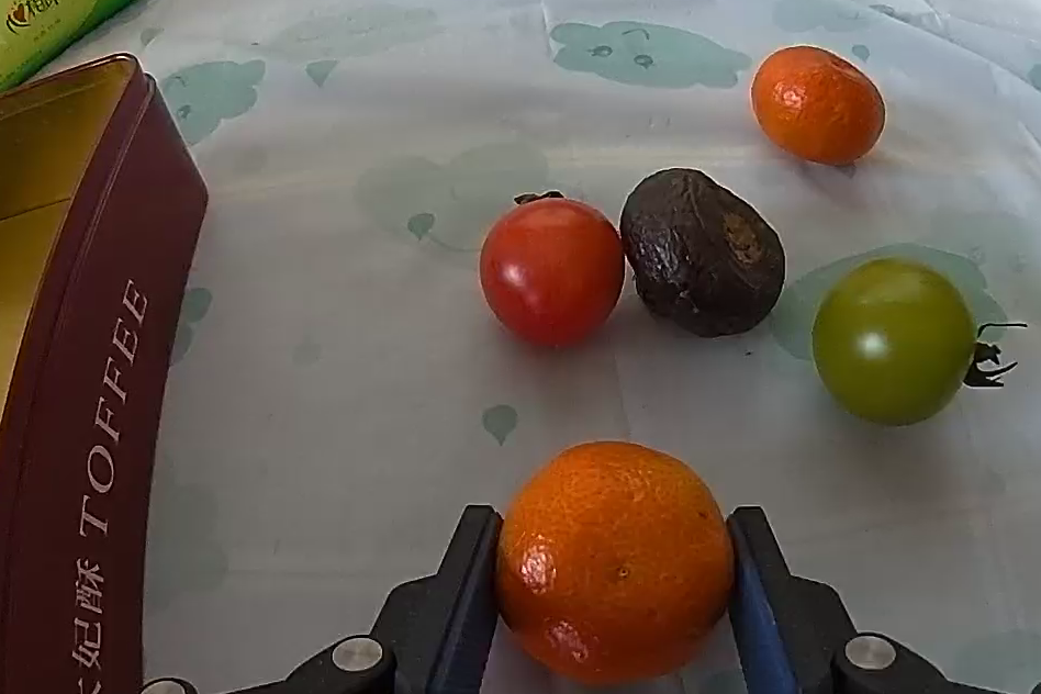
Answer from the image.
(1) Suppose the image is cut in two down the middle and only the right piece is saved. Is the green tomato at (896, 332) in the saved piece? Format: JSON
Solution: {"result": "yes"}
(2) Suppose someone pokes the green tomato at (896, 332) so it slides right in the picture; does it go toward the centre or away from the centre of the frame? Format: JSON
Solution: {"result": "away from the centre"}
